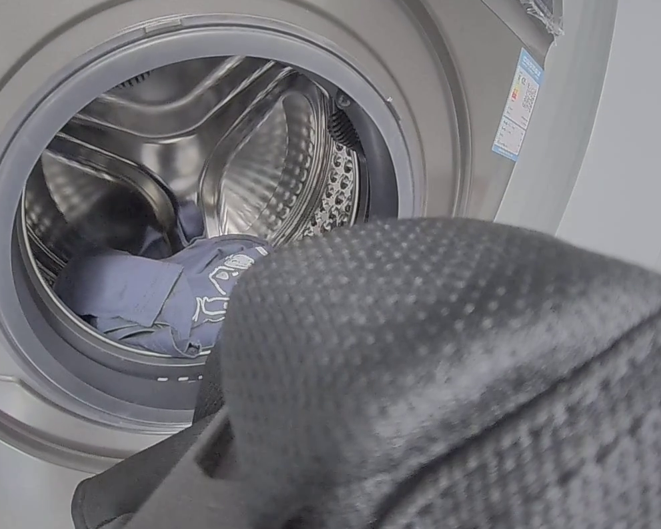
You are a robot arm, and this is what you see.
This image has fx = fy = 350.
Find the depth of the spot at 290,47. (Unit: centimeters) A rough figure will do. 17 cm.
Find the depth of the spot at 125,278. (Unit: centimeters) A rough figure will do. 35 cm.
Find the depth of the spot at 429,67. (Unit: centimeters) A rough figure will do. 23 cm.
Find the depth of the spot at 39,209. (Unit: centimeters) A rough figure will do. 37 cm.
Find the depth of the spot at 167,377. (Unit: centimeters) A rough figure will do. 31 cm.
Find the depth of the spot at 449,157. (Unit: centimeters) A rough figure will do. 30 cm.
